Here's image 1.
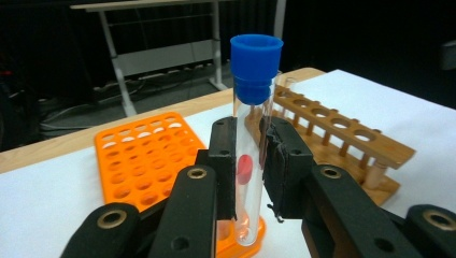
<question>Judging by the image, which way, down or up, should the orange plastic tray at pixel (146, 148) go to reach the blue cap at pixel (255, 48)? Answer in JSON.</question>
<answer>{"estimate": "up"}</answer>
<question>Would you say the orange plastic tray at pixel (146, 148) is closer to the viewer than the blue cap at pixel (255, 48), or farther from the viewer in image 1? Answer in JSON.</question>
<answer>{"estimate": "farther"}</answer>
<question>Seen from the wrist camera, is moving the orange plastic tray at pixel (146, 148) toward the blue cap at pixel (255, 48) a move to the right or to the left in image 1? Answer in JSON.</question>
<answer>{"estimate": "right"}</answer>
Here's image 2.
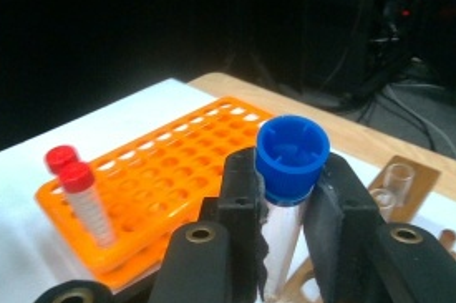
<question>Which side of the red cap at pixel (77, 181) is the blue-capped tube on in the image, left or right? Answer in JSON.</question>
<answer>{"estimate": "right"}</answer>
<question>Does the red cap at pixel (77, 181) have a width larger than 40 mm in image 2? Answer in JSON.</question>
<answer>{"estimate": false}</answer>
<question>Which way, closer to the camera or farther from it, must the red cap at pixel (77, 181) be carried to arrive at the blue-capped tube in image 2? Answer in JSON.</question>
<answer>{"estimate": "closer"}</answer>
